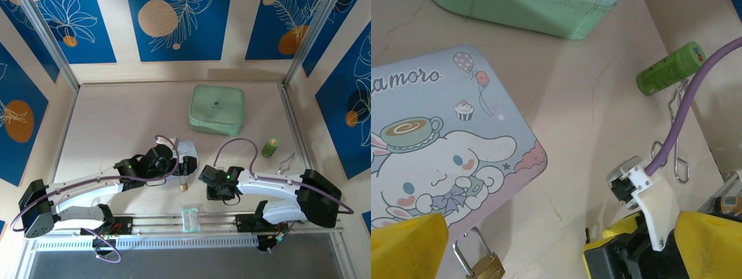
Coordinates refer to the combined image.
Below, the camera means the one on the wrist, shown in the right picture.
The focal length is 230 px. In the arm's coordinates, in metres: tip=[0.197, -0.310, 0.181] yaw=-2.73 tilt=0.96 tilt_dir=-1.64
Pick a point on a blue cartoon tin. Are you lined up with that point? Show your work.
Blue cartoon tin: pixel (441, 146)
Going straight down, the gripper lands at: (469, 225)
Offset right in the picture ≈ -0.042 m
Offset up in the picture ≈ 0.053 m
Picture right, in the arm's axes = (cos(yaw), sin(yaw)) = (cos(-2.73), sin(-2.73)) = (-0.916, -0.400)
Picture up, in the arm's axes = (-sin(yaw), cos(yaw)) = (0.400, -0.916)
Move = offset right × picture right + offset up × picture up = -0.042 × (-0.916, -0.400) + 0.053 × (0.400, -0.916) = (0.060, -0.032) m
New position = tip + move = (0.197, -0.310) + (0.060, -0.032) = (0.257, -0.342) m
Length of the move = √(0.060² + (-0.032)²) = 0.068 m
Lined up (within 0.02 m)? 0.068 ≥ 0.02, so no
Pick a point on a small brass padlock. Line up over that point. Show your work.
Small brass padlock: pixel (484, 264)
Going straight down, the gripper lands at: (469, 225)
Offset right in the picture ≈ 0.014 m
Offset up in the picture ≈ -0.033 m
Picture right, in the arm's axes = (cos(yaw), sin(yaw)) = (cos(-2.73), sin(-2.73)) = (-0.916, -0.400)
Picture up, in the arm's axes = (-sin(yaw), cos(yaw)) = (0.400, -0.916)
Move = offset right × picture right + offset up × picture up = 0.014 × (-0.916, -0.400) + (-0.033) × (0.400, -0.916) = (-0.026, 0.025) m
New position = tip + move = (0.197, -0.310) + (-0.026, 0.025) = (0.171, -0.285) m
Length of the move = √((-0.026)² + 0.025²) = 0.036 m
Lined up to begin with (within 0.02 m)? 0.036 ≥ 0.02, so no
